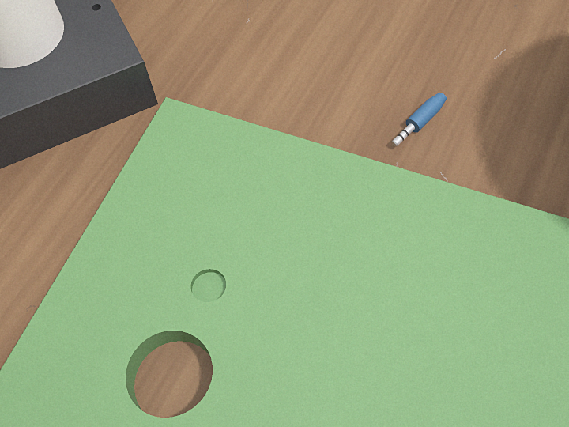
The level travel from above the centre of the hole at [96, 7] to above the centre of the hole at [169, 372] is 17.8 centimetres.
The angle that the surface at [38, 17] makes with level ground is 90°.
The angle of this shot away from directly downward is 29°.
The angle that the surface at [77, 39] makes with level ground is 0°.
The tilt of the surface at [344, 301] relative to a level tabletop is 0°.
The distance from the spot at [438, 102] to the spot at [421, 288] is 9.8 centimetres.
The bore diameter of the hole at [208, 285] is 1.4 centimetres.
